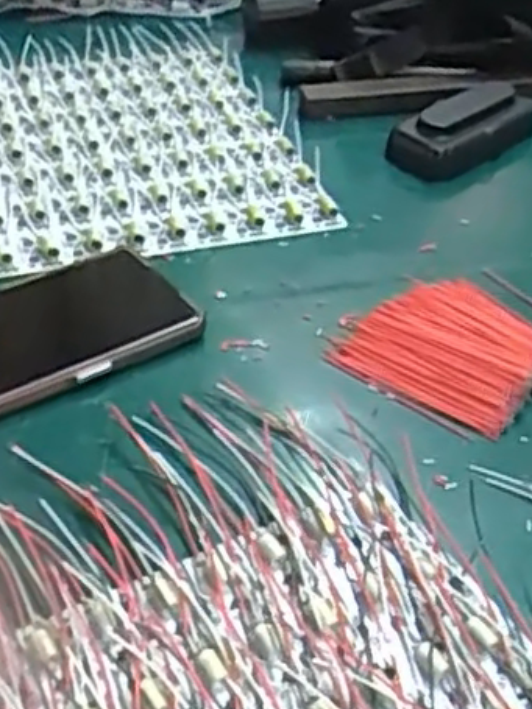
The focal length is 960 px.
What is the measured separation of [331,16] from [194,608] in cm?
49.2

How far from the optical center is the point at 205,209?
550 mm

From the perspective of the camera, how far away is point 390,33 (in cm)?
67.4

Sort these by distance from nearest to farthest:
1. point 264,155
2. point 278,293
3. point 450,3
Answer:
point 278,293 → point 264,155 → point 450,3

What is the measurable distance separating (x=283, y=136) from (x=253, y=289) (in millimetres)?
143

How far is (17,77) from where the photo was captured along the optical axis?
0.672m

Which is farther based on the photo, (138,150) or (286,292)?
(138,150)

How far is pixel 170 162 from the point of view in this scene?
1.927 ft

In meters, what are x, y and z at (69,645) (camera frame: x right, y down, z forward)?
(-0.067, 0.100, 0.321)

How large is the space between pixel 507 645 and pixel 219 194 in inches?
12.85

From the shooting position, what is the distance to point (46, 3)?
2.517ft

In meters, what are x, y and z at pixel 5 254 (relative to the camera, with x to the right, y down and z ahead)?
(-0.133, -0.050, 0.505)

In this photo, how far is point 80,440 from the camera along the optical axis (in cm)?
40.5

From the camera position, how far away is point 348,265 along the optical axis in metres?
0.517

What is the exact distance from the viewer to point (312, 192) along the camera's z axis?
0.567 meters

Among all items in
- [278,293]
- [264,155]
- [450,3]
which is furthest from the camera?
[450,3]

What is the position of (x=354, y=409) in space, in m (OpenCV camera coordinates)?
(0.040, 0.025, 0.429)

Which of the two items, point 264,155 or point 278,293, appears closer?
point 278,293

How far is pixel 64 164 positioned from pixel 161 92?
4.54 inches

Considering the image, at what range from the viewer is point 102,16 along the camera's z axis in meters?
0.759

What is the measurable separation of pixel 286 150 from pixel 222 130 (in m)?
0.047

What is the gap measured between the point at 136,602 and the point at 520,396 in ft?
0.640

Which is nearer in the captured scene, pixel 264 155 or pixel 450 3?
pixel 264 155
